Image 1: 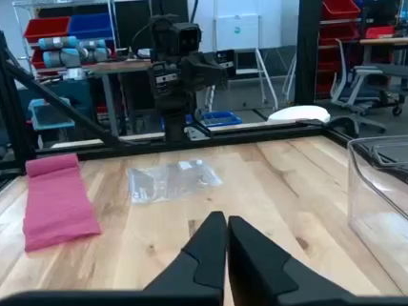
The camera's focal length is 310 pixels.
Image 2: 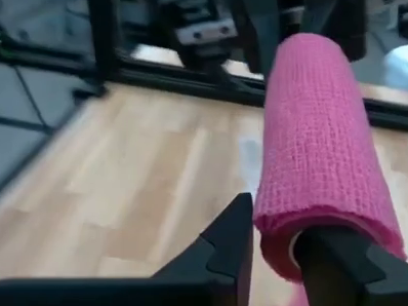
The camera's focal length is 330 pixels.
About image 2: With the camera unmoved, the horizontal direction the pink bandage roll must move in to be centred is left.
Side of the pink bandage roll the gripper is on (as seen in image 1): right
